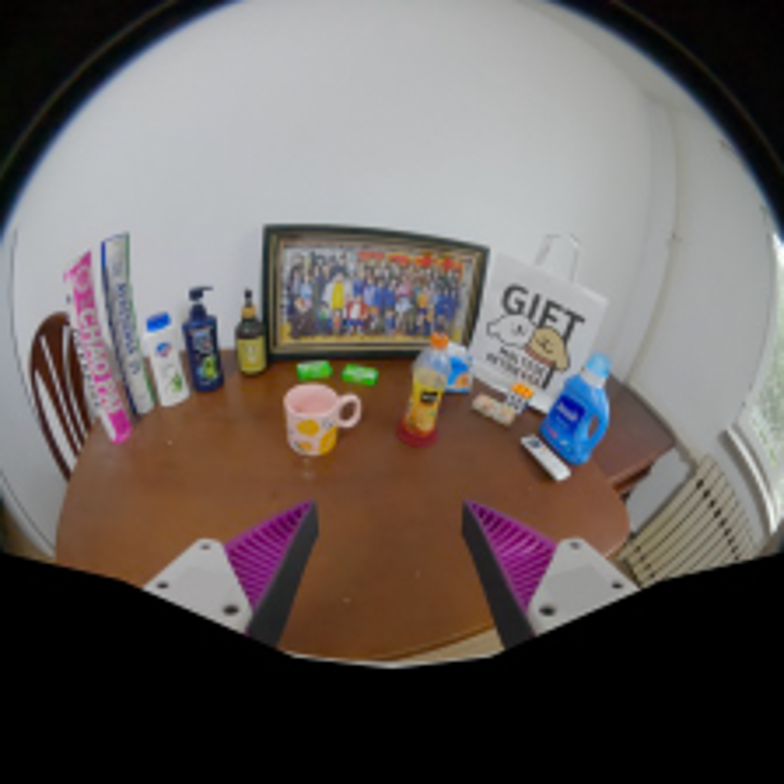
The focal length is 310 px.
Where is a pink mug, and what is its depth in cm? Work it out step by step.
Pixel: (320, 435)
Endpoints: (322, 386), (322, 453)
Apparent size = 453 - 386 = 67 px
True size ≈ 12.0 cm
Distance = focal length · true size / apparent size = 310 · 12.0 / 67 = 55.5 cm
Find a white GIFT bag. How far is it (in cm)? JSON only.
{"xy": [537, 327], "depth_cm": 69.1}
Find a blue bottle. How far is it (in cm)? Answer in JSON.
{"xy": [579, 418], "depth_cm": 58.2}
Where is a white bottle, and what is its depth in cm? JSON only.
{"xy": [162, 348], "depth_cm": 48.4}
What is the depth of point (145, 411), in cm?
51.4
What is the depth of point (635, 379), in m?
1.235
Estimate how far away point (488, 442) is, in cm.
63.2
